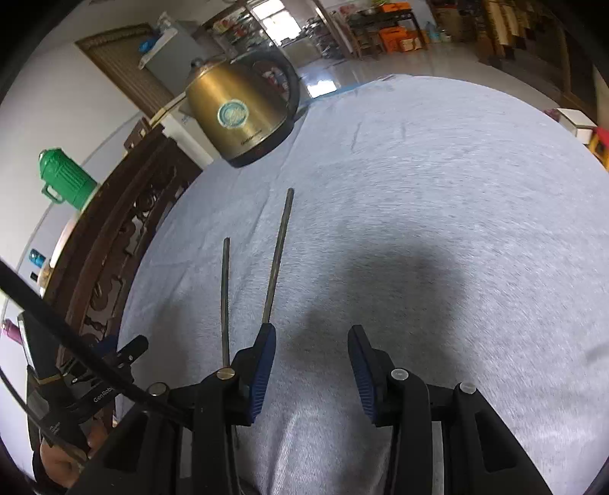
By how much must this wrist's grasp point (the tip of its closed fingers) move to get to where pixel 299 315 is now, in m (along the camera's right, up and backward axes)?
(-0.009, -0.001, -0.056)

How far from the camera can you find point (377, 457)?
4.17 inches

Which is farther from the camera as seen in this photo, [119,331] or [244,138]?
[119,331]

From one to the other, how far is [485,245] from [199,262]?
0.33 m

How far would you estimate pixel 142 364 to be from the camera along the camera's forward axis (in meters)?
0.27

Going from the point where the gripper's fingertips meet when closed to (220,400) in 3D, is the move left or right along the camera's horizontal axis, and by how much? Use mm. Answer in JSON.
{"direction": "left", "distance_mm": 31}

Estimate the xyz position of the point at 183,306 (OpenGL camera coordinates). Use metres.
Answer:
(-0.165, -0.049, -0.274)

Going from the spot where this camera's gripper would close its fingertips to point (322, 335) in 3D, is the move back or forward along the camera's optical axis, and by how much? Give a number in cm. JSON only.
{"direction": "forward", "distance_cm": 3.9}

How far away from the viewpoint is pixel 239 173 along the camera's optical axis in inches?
15.33

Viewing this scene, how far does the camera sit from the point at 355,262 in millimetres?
185

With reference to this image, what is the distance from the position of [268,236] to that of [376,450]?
22.4 cm

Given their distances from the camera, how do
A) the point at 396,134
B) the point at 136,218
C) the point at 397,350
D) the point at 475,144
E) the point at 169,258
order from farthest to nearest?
1. the point at 136,218
2. the point at 169,258
3. the point at 396,134
4. the point at 475,144
5. the point at 397,350

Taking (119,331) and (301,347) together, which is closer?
(301,347)

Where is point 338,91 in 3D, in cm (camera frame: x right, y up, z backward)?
(6.4, 38.4, -40.0)

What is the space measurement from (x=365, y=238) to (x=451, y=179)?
10.3 cm

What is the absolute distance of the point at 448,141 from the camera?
19.7 cm

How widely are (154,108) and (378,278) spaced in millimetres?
2734

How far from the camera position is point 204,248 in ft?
1.02

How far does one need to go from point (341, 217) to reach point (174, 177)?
68.9 centimetres

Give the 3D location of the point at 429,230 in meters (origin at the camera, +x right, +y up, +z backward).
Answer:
(0.095, 0.030, -0.165)

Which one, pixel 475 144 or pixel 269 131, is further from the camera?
pixel 269 131

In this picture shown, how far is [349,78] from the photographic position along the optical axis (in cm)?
207.6

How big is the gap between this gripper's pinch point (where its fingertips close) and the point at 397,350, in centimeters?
5.9

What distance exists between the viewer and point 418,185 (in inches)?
7.49

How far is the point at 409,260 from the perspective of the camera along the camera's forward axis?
0.16 m

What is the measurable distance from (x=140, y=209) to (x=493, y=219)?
72.4 cm

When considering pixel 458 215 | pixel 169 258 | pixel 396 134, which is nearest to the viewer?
pixel 458 215
